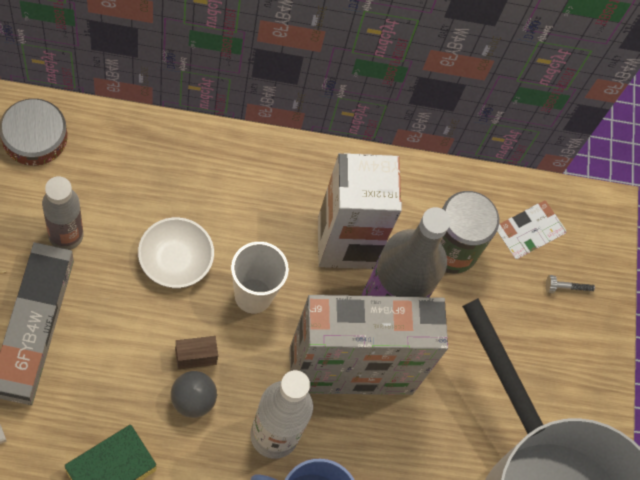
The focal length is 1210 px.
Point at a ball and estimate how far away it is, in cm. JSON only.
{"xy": [193, 394], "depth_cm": 143.7}
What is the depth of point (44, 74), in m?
2.027
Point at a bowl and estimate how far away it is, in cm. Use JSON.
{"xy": [176, 252], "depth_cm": 155.7}
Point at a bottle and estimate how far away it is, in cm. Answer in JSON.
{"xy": [412, 260], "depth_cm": 135.4}
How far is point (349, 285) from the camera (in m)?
1.576
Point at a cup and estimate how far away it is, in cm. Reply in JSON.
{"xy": [258, 275], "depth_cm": 154.7}
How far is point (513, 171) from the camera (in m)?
1.671
